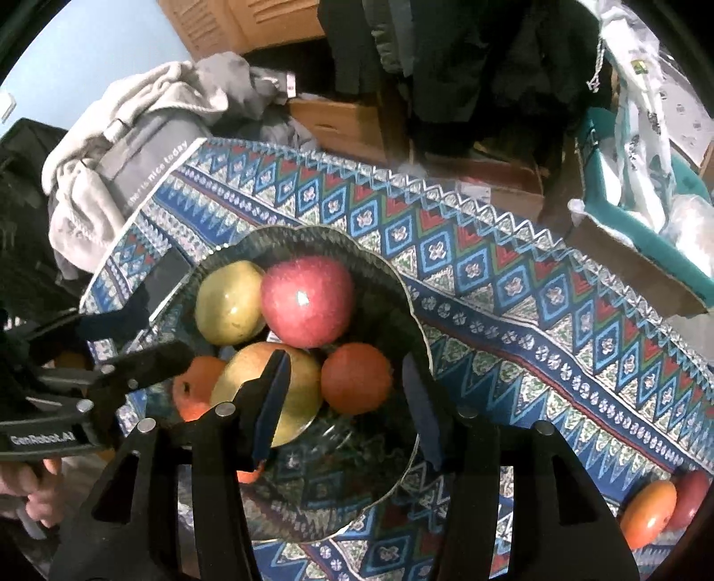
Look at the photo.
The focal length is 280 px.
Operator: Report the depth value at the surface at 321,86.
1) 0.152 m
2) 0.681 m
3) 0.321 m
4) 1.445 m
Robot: 2
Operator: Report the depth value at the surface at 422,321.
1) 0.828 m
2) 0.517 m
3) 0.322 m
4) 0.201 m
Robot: 4
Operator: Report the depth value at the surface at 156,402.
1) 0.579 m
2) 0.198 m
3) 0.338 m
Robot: 2
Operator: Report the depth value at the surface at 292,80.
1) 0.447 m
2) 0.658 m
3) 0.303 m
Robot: 2
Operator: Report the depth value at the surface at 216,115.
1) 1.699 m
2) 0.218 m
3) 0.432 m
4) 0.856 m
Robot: 3
